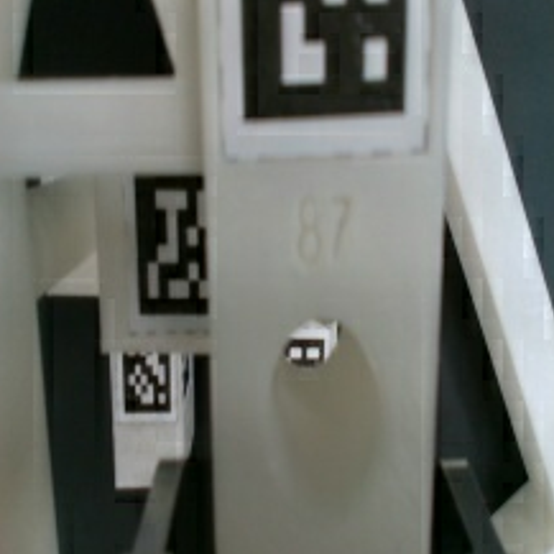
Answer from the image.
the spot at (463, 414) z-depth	20.8 cm
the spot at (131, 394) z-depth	17.8 cm
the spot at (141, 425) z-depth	17.9 cm
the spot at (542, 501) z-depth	19.7 cm
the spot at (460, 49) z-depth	15.8 cm
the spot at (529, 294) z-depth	16.9 cm
